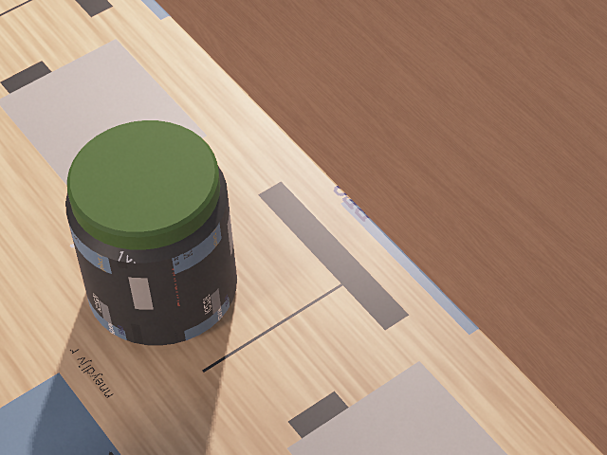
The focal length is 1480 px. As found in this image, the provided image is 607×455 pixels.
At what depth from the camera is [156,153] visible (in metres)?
0.809

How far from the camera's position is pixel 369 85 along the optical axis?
2.210 metres

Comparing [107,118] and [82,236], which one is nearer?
[82,236]

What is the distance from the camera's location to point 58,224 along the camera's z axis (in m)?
0.916

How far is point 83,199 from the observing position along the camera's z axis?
0.791 metres

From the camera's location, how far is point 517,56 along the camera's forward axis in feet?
7.343

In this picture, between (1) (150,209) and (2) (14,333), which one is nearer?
(1) (150,209)

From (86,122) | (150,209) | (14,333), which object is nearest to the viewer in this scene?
(150,209)

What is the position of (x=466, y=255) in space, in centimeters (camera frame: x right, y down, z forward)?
(22.1, 3.8, 201.3)

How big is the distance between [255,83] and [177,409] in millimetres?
1423

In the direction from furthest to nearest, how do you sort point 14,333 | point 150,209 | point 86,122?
point 86,122, point 14,333, point 150,209

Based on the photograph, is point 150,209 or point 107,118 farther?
point 107,118

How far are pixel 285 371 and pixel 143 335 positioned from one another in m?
0.084

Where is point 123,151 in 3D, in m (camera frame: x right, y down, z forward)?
(-0.098, -0.042, 0.811)

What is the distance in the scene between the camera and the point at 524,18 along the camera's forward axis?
7.504ft

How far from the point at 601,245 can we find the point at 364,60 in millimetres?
477

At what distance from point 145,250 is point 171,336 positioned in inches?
3.05

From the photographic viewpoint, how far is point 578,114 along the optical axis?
2163mm

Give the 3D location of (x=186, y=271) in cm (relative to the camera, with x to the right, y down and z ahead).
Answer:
(-6.4, 2.4, 80.5)

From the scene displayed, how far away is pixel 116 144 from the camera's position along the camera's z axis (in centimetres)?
81.4

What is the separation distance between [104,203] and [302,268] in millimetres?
150

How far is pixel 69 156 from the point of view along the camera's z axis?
0.950m

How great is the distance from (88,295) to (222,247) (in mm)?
89
